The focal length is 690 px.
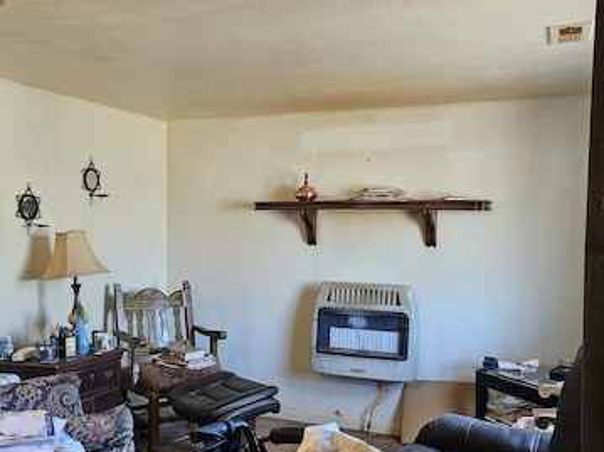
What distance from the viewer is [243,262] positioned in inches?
207

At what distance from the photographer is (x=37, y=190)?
4.06 meters

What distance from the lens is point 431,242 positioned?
187 inches

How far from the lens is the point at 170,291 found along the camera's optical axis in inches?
217

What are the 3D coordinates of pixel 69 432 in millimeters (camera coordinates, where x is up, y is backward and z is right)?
(-807, -2592, -905)

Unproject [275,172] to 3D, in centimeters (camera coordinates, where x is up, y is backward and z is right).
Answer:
(40, -516, -21)

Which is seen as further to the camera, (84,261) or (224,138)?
(224,138)

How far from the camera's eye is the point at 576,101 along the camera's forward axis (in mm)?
4455

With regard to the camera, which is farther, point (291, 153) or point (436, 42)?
point (291, 153)

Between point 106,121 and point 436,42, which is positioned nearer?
point 436,42

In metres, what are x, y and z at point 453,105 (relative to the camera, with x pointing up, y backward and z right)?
(0.79, -4.70, 0.99)

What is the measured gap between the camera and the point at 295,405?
5091 mm

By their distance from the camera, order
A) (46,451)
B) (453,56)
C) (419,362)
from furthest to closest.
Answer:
(419,362) → (453,56) → (46,451)

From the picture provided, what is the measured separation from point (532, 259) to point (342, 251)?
1262 mm

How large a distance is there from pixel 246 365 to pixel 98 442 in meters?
2.66

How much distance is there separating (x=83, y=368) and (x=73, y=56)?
169cm

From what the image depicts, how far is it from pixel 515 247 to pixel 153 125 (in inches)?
109

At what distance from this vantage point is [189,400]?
394 centimetres

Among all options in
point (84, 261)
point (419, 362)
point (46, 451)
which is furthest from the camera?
point (419, 362)

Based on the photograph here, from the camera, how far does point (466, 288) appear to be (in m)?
4.71

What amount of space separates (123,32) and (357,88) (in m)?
1.66

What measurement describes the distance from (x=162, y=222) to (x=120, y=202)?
1.86 feet

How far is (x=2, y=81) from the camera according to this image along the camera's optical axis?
3807 mm
